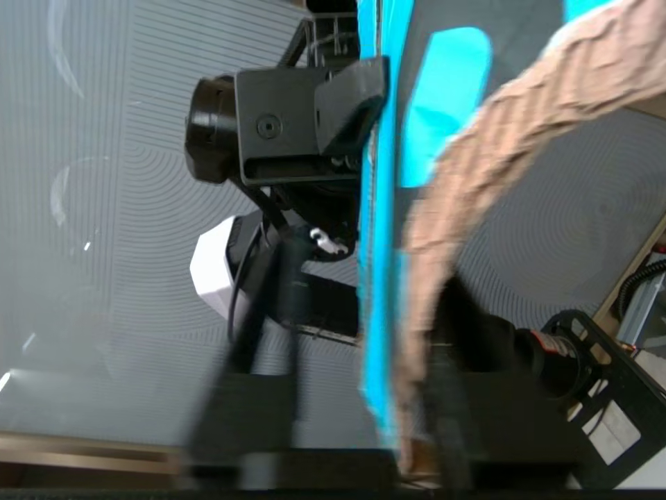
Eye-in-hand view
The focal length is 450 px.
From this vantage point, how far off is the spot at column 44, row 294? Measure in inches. The depth is 31.0 in.
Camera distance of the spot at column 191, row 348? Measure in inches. Close to 34.3 in.
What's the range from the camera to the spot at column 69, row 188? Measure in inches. About 28.0 in from the camera.
